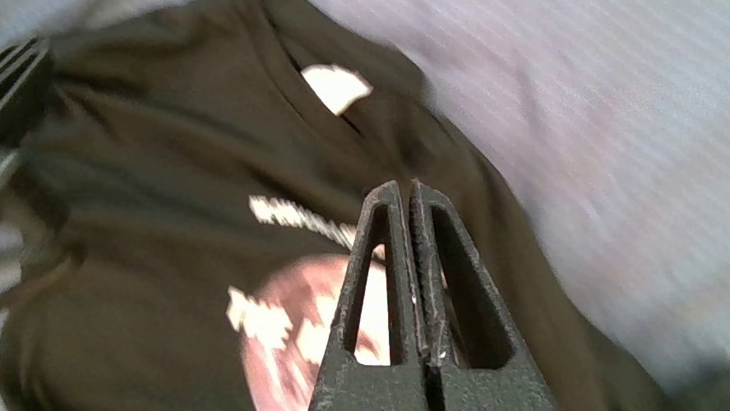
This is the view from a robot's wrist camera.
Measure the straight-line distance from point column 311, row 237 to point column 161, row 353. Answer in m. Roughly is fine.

Around 0.12 m.

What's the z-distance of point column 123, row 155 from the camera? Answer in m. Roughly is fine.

0.34 m.

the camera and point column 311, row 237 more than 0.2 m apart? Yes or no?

yes

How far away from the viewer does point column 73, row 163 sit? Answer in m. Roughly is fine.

Looks like 0.34 m.

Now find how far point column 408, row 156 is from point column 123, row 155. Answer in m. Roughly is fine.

Straight line: 0.19 m.

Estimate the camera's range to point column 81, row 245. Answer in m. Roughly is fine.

Looks like 0.35 m.

